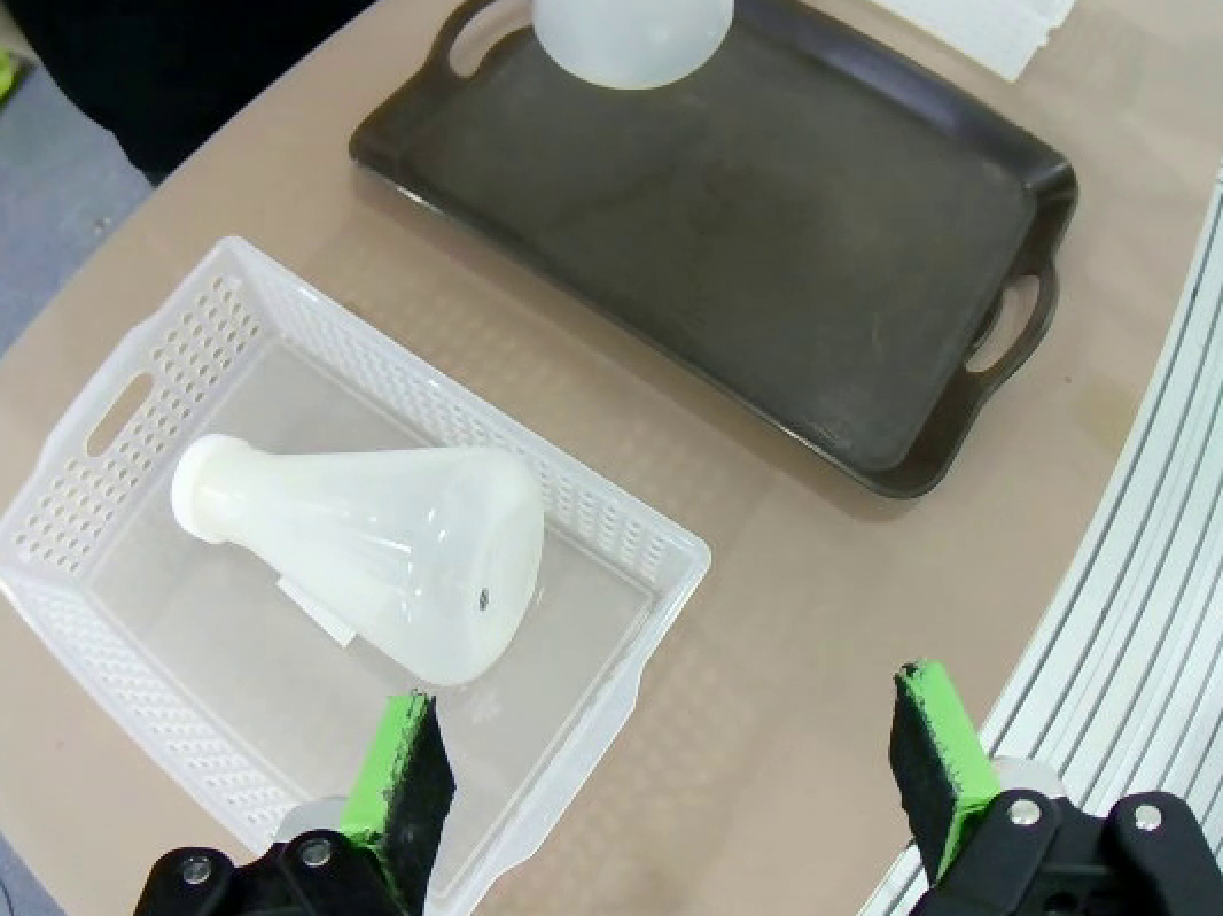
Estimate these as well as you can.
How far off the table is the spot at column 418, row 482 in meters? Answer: 0.082 meters
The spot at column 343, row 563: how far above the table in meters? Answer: 0.077 meters
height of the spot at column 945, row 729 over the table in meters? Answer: 0.284 meters
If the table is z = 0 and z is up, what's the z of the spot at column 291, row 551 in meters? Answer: 0.065 meters
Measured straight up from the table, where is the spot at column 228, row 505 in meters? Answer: 0.055 meters
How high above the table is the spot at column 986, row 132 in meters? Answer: 0.017 meters
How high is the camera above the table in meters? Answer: 0.402 meters
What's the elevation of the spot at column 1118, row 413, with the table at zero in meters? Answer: 0.000 meters
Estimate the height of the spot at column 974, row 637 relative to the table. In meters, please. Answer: 0.000 meters
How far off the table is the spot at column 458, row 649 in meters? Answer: 0.069 meters
